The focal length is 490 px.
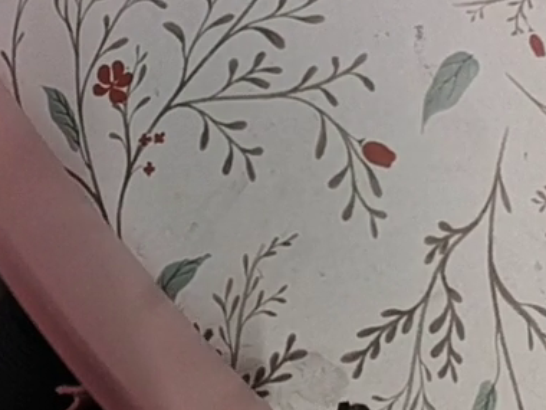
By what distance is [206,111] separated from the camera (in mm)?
154

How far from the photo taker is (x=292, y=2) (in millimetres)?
155

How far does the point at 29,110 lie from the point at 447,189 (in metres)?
0.14

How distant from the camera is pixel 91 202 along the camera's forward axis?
153mm

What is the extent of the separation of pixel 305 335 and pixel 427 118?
7.7cm

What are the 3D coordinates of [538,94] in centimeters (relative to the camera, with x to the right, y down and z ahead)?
(8.9, -3.6, 14.4)

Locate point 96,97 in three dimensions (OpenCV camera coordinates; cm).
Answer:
(-6.0, -3.7, 15.8)

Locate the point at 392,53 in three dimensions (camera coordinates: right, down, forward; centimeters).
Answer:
(3.9, -4.8, 15.0)

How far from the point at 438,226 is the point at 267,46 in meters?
0.08

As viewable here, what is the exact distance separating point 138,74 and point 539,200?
139mm

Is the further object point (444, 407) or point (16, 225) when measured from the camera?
point (444, 407)

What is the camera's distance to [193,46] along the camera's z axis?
0.16 m

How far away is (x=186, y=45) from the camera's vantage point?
15.6 cm

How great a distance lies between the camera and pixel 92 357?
6.5 centimetres

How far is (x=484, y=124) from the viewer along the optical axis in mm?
145

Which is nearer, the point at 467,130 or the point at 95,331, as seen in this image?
the point at 95,331

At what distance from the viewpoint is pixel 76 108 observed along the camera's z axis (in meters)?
0.16

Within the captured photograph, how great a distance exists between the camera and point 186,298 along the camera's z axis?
0.488 ft

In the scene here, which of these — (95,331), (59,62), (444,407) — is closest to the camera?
(95,331)

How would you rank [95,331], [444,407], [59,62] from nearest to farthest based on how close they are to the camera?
[95,331] < [444,407] < [59,62]

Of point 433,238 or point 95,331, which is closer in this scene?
point 95,331

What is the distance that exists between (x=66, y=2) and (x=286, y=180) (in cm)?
10.8

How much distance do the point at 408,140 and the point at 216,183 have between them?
0.06 meters
